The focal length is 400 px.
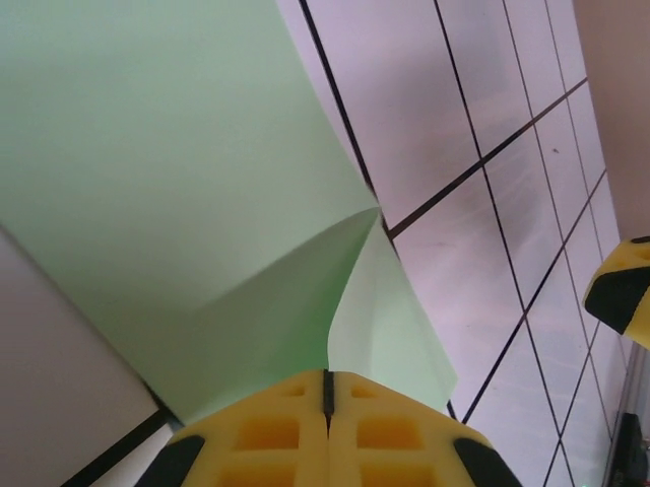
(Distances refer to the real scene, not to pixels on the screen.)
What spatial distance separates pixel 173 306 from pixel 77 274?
0.074 ft

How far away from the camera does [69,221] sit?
85mm

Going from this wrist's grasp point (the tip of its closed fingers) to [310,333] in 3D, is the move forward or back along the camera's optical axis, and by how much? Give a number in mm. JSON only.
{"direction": "forward", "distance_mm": 35}

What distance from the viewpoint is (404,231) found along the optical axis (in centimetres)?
16.9

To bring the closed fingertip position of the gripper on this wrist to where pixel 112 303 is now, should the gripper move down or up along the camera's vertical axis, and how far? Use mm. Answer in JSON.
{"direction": "up", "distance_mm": 21}

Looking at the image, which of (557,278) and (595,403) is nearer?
(557,278)

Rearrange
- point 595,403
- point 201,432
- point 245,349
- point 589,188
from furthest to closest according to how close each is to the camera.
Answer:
1. point 589,188
2. point 595,403
3. point 245,349
4. point 201,432

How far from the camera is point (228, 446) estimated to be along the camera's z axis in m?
0.062

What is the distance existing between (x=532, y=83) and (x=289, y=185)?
0.257 meters

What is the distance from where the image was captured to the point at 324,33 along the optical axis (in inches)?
5.71

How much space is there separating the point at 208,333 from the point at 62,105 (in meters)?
0.063

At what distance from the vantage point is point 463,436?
6.3 centimetres

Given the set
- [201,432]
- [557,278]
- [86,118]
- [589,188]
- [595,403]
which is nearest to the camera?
[201,432]

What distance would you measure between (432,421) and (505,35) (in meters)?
0.282

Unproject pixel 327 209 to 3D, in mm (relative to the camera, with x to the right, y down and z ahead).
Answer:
(2, -13, 139)

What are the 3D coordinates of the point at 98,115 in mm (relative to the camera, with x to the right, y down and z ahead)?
(-51, -30, 91)

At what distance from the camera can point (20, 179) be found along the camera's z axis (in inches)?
3.15

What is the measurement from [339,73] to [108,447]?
0.445 ft

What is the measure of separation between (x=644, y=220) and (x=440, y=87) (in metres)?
0.470

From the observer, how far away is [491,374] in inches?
8.36

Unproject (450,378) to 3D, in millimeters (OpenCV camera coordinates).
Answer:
(59, 61, 184)

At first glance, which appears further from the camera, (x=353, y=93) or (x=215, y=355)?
(x=353, y=93)

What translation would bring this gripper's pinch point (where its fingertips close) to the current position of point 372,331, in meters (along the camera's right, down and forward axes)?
(0.017, -0.002, 0.056)

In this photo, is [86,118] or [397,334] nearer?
[86,118]

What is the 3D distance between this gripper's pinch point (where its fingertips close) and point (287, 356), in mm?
31

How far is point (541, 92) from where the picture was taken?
30.9cm

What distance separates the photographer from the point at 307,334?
12.8cm
